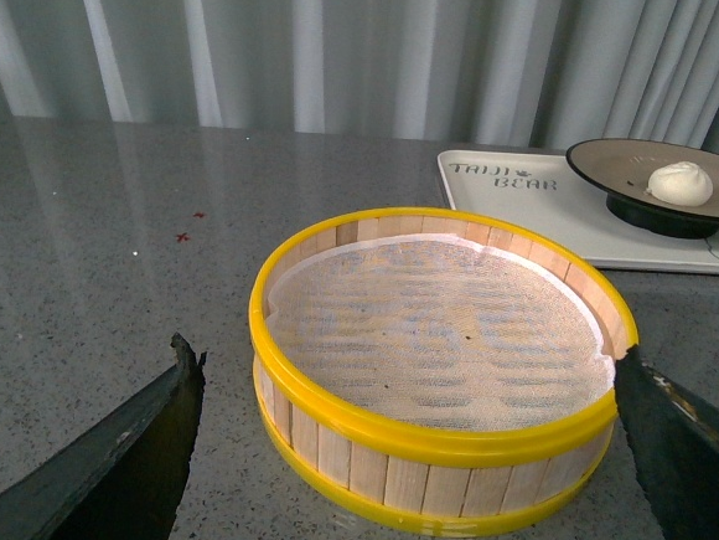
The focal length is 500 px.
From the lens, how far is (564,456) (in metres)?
0.22

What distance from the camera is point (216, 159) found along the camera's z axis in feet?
2.09

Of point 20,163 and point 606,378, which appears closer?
point 606,378

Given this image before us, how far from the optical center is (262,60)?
71.1cm

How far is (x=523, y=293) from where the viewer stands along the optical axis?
35.3cm

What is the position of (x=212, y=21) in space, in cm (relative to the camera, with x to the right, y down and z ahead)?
(-19.6, -33.1, 65.8)

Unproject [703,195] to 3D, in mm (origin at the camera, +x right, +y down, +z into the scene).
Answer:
(344, -74, 490)

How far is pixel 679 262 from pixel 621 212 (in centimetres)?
10.8

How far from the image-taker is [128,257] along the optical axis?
1.412 ft

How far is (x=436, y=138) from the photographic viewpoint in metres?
0.75

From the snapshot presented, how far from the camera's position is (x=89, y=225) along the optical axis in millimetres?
477

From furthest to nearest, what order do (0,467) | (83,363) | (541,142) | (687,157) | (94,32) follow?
(541,142)
(94,32)
(687,157)
(83,363)
(0,467)

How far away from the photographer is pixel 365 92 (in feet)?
2.40

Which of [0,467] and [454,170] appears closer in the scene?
[0,467]

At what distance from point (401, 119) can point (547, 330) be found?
499mm

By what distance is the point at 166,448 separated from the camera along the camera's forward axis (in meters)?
0.08

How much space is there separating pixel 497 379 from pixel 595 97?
1.867 ft

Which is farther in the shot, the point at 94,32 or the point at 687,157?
the point at 94,32

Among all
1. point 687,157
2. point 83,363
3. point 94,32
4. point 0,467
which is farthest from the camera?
point 94,32

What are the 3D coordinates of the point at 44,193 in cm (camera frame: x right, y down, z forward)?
(-34.1, -8.3, 53.1)

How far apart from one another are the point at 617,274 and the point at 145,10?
26.89 inches

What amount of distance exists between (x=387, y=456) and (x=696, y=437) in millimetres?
148

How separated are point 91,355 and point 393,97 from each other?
55.9 cm
